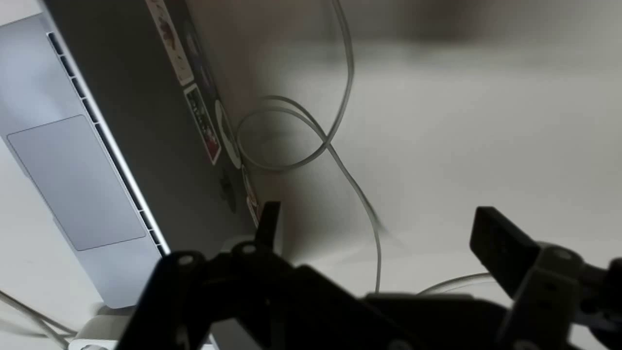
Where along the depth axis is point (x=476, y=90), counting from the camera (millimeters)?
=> Roughly 319 millimeters.
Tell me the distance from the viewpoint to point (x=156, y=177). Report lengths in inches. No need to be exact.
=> About 6 inches.
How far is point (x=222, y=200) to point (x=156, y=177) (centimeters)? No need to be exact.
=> 9 centimeters
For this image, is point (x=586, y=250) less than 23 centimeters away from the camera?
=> No
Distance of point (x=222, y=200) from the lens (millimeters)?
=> The camera is 230 millimeters from point (x=222, y=200).
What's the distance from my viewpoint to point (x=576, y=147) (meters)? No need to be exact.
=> I'd estimate 0.34 meters.
